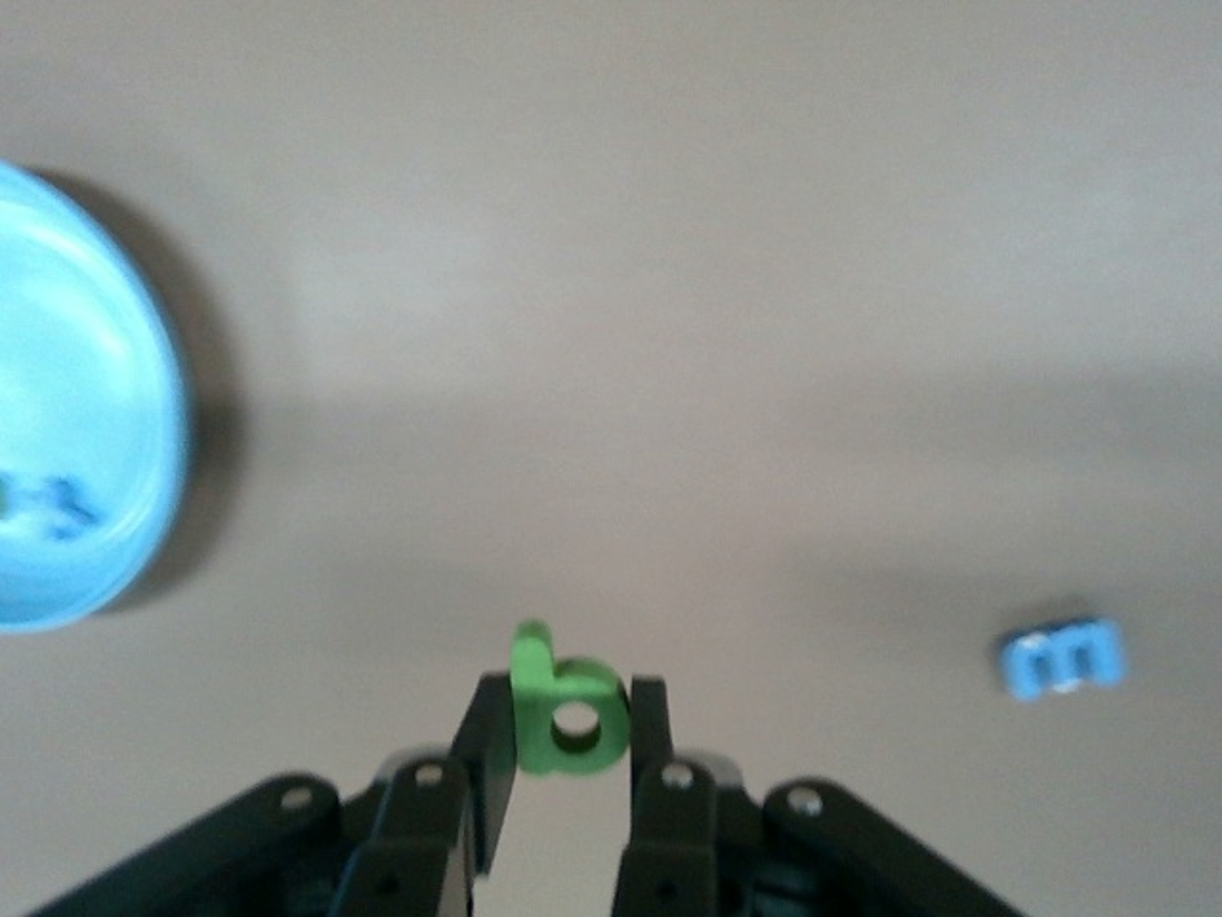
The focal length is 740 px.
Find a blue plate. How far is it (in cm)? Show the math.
Location: (96, 428)
Edges: (94, 222), (94, 610)
Size in the image = 610 - 222 = 388 px
True size ≈ 15.7 cm
Depth = focal length * true size / size in the image = 740 * 15.7 / 388 = 29.9 cm
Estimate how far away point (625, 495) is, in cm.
29.0
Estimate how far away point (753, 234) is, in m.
0.265
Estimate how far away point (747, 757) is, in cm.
30.2
